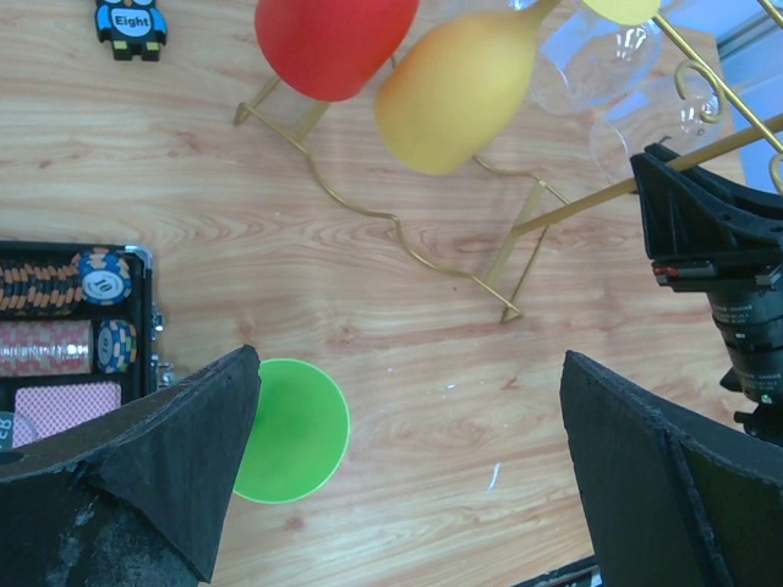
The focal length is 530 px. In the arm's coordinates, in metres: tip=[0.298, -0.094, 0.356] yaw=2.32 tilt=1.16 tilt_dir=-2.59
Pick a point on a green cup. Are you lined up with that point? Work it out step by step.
Green cup: pixel (304, 427)
Spot straight below the gripper: (241, 397)
Offset right in the picture: about 0.024 m
Offset up in the picture: about -0.022 m
Picture right, in the arm's axes = (cos(yaw), sin(yaw)) = (cos(2.32), sin(2.32)) = (-0.681, 0.732)
Picture up, in the arm's axes = (-sin(yaw), cos(yaw)) = (-0.732, -0.681)
Move = offset right * picture right + offset up * picture up = 0.024 * (-0.681, 0.732) + (-0.022) * (-0.732, -0.681) = (0.000, 0.033) m
Goal = tip + move = (0.298, -0.094) + (0.000, 0.033) = (0.298, -0.061) m
Length of the move = sqrt(0.000^2 + 0.033^2) = 0.033 m
Lined up (within 0.02 m)? 0.033 >= 0.02, so no
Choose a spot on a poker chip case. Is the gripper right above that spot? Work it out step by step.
Poker chip case: pixel (26, 321)
Spot straight below the gripper: (241, 397)
Offset right in the picture: about -0.158 m
Offset up in the picture: about 0.049 m
Picture right, in the arm's axes = (cos(yaw), sin(yaw)) = (cos(2.32), sin(2.32)) = (-0.681, 0.732)
Picture up, in the arm's axes = (-sin(yaw), cos(yaw)) = (-0.732, -0.681)
Move = offset right * picture right + offset up * picture up = -0.158 * (-0.681, 0.732) + 0.049 * (-0.732, -0.681) = (0.072, -0.149) m
Goal = tip + move = (0.298, -0.094) + (0.072, -0.149) = (0.370, -0.243) m
Length of the move = sqrt(0.072^2 + (-0.149)^2) = 0.165 m
Lined up (within 0.02 m)? 0.165 >= 0.02, so no
